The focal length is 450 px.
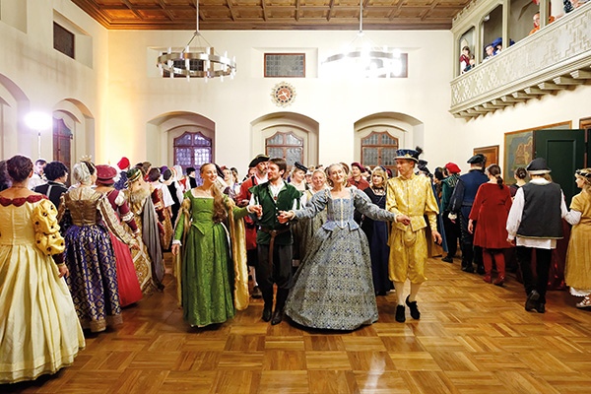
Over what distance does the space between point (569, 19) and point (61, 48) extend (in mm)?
9593

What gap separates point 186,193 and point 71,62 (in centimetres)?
745

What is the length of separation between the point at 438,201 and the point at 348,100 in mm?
4425

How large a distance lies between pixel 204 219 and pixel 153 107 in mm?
8665

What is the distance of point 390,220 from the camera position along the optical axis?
4070 mm

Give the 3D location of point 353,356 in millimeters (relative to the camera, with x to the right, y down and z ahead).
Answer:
(443, 1222, 3457)

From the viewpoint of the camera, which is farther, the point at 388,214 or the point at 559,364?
the point at 388,214

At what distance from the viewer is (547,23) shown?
7.53 m

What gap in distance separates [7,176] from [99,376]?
2.48 meters

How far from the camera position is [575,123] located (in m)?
6.93

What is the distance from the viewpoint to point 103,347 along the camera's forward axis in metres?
3.62

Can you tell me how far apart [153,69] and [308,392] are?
10.8 metres

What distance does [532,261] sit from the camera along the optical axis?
5695 mm

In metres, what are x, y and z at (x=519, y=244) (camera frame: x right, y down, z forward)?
(2.35, 0.50, 4.73)

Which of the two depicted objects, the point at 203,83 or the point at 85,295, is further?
the point at 203,83

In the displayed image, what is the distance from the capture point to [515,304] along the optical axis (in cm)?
485

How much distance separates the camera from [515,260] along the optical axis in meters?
6.51

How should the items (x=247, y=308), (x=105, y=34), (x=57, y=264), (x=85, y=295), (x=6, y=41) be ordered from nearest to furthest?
(x=57, y=264) → (x=85, y=295) → (x=247, y=308) → (x=6, y=41) → (x=105, y=34)

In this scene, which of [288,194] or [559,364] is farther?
[288,194]

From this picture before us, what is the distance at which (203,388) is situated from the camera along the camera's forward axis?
2924 mm

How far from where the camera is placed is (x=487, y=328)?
4.09 meters

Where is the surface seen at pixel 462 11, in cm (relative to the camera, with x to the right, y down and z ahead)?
(406, -451, 1095)

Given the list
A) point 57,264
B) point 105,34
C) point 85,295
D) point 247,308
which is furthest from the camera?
point 105,34
